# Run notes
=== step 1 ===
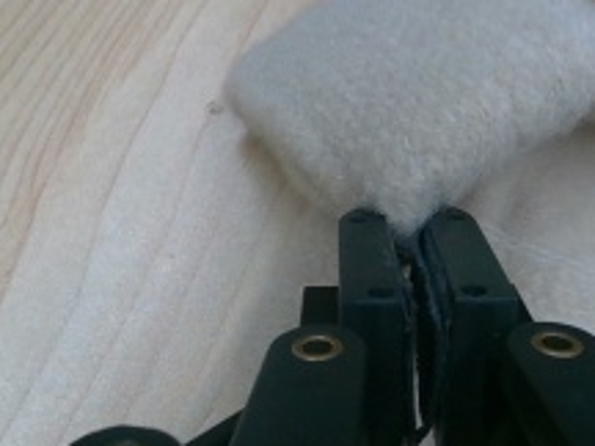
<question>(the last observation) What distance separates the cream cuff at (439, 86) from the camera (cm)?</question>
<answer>That's 13.0 cm.</answer>
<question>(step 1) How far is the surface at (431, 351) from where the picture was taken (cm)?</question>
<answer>The depth is 8.9 cm.</answer>
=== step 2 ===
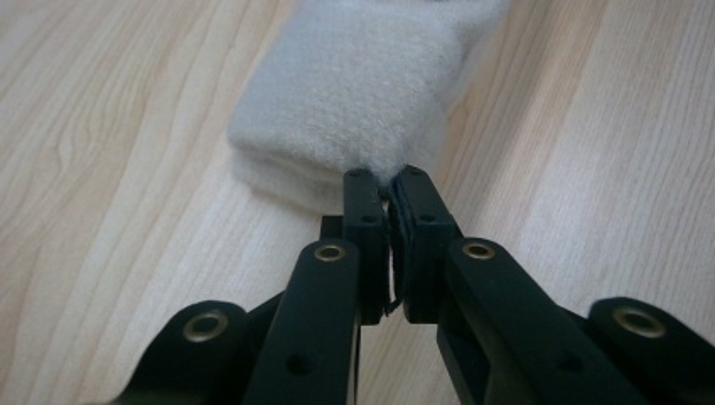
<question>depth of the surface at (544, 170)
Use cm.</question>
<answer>I'd say 14.1 cm.</answer>
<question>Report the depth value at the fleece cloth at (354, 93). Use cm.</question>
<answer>It's about 12.8 cm away.</answer>
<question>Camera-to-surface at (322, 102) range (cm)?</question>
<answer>Close to 13.0 cm.</answer>
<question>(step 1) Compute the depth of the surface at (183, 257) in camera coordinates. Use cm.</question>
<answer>Approximately 14.3 cm.</answer>
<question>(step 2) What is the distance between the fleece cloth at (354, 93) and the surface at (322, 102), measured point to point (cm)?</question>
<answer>Best guess: 1.2 cm.</answer>
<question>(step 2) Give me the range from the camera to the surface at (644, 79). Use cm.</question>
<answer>Roughly 14.7 cm from the viewpoint.</answer>
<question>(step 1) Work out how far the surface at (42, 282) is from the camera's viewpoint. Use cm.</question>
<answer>I'd say 14.3 cm.</answer>
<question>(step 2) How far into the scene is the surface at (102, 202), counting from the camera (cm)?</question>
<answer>Estimated at 15.8 cm.</answer>
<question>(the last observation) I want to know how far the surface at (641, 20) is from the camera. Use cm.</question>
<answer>It's roughly 15.5 cm from the lens.</answer>
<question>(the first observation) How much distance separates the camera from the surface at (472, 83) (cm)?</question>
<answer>It's about 12.8 cm away.</answer>
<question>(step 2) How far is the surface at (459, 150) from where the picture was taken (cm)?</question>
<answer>Close to 14.7 cm.</answer>
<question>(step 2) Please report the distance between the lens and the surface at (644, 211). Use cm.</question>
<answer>13.2 cm.</answer>
